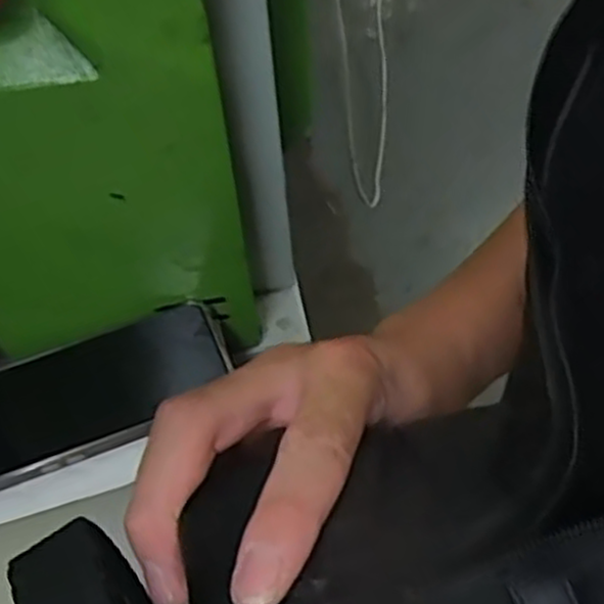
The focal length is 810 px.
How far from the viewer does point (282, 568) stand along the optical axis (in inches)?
8.28

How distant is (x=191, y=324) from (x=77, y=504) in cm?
13.2

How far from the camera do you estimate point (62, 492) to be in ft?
1.362

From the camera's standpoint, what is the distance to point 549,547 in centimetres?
21.6

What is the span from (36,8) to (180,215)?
0.402ft

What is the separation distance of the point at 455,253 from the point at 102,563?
1.443 metres

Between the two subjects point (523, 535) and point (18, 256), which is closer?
point (523, 535)

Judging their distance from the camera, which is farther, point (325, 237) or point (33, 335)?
point (325, 237)

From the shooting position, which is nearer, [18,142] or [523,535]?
[523,535]

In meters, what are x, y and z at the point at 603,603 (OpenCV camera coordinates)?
(0.082, 0.082, 0.216)

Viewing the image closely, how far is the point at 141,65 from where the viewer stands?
0.375m

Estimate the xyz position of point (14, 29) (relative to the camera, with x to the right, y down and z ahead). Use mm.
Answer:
(-128, -121, 372)

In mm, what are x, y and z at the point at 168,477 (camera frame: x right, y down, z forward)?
(-41, 54, 248)

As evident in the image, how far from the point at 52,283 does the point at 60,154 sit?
0.283ft

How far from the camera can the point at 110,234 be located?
440 mm

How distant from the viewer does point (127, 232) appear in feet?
1.448

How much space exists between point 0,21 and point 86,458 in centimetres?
21.3

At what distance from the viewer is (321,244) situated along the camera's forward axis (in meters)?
1.673

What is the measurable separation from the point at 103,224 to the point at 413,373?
21.2cm

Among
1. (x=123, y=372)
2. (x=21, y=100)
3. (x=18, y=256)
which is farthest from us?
(x=123, y=372)

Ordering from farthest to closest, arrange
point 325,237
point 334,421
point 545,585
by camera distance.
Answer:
point 325,237 > point 334,421 > point 545,585

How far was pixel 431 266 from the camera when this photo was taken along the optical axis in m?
1.599

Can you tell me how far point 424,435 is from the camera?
27.4 cm
